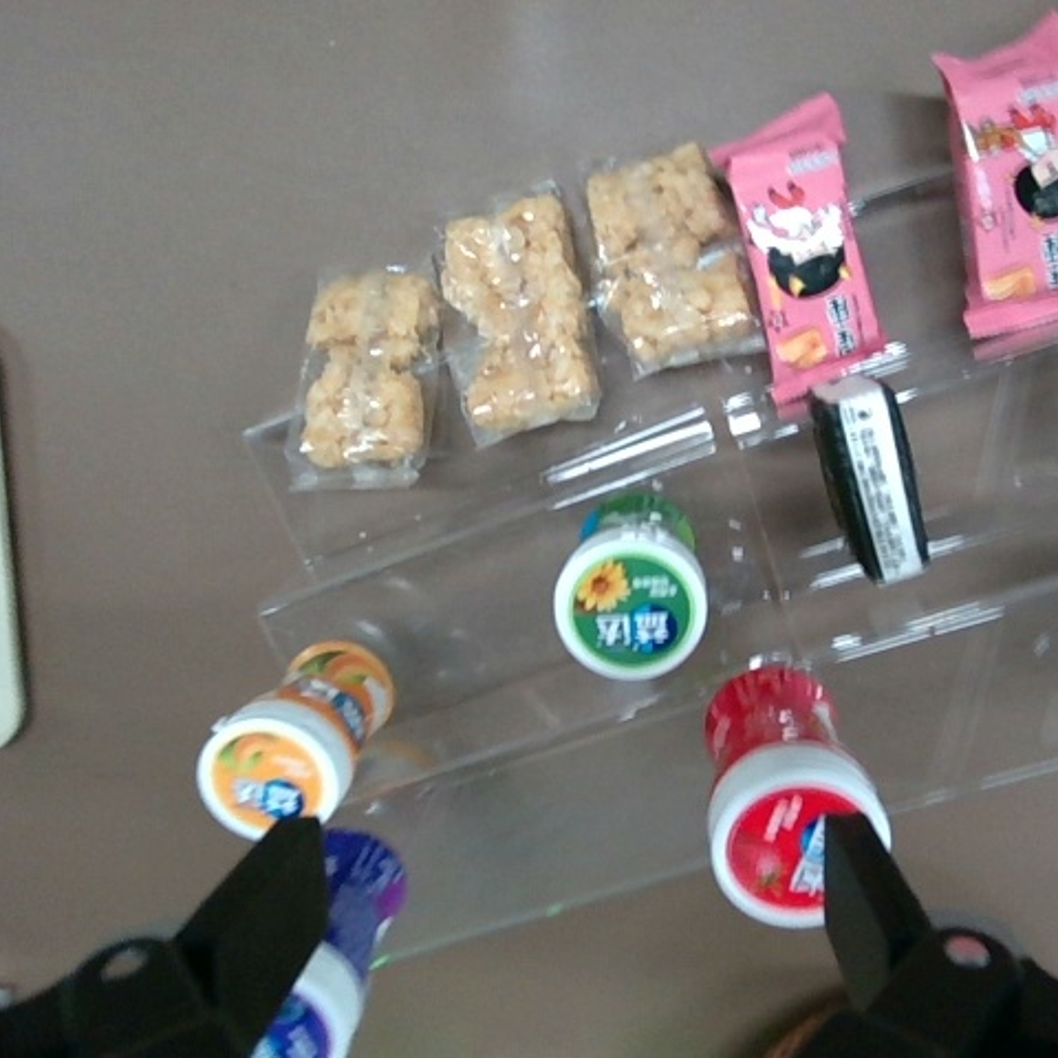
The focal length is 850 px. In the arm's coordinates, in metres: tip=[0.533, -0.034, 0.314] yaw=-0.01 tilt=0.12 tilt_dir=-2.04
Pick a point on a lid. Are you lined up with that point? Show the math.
Lid: pixel (629, 596)
Where the gripper would land: (632, 579)
Gap right in the picture ≈ -0.001 m
Gap up in the picture ≈ -0.006 m
Picture right, in the arm's axes = (cos(yaw), sin(yaw)) = (cos(-0.01), sin(-0.01)) = (1.000, -0.010)
Picture up, in the arm's axes = (-sin(yaw), cos(yaw)) = (0.010, 1.000)
Move = gap right · picture right + gap up · picture up = -0.001 · (1.000, -0.010) + (-0.006) · (0.010, 1.000) = (-0.001, -0.006) m
Goal = tip + move = (0.533, -0.034) + (-0.001, -0.006) = (0.532, -0.040) m
Length of the move = √((-0.001)² + (-0.006)²) = 0.006 m
Lined up (within 0.02 m)? 0.006 < 0.02, so yes
